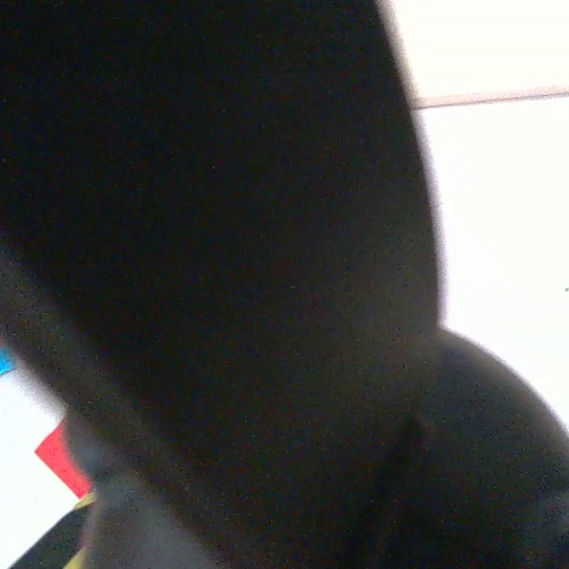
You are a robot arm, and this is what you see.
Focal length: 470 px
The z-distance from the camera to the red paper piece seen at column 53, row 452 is 31.1 centimetres.
